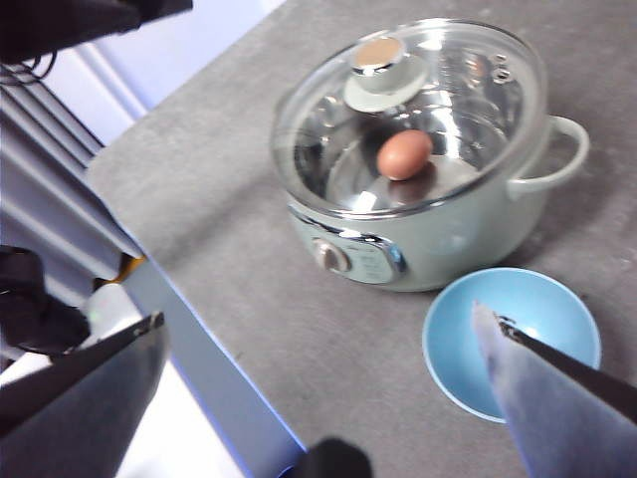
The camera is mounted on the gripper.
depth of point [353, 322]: 0.45 meters
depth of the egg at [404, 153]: 0.43 meters
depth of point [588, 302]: 0.38 meters
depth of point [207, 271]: 0.55 meters
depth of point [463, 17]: 0.68 meters
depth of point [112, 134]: 1.44 meters
